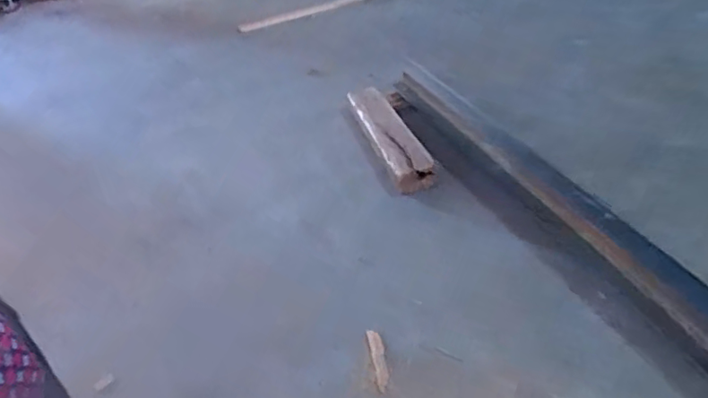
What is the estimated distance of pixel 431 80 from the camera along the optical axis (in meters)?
1.229

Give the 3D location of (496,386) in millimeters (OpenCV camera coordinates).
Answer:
(180, 237, 692)

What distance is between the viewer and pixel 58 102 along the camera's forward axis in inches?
81.20

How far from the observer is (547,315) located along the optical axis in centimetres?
77.6

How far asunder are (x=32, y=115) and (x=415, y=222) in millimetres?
1612

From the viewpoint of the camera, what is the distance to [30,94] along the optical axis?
209.4 cm

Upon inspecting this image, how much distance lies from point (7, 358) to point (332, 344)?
56.4cm

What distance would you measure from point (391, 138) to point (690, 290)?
2.066ft

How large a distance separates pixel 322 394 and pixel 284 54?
1.493 m

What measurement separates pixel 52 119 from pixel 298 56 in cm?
91.6

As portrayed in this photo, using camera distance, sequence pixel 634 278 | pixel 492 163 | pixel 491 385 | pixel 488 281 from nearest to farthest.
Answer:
pixel 491 385 < pixel 634 278 < pixel 488 281 < pixel 492 163

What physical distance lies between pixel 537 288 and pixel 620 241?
136 mm

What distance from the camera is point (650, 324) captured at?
2.348 ft

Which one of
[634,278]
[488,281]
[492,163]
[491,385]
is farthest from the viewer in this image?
[492,163]

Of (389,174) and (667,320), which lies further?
(389,174)

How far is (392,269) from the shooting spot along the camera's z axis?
0.930 m

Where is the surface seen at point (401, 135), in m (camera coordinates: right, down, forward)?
(0.099, -0.133, 1.155)

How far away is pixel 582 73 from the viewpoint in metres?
1.387

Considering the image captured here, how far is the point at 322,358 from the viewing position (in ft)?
2.580

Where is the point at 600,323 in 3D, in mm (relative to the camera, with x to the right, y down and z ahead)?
(336, 169, 746)

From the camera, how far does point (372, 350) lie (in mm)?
764

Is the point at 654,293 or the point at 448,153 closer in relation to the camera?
the point at 654,293

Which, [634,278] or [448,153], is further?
[448,153]
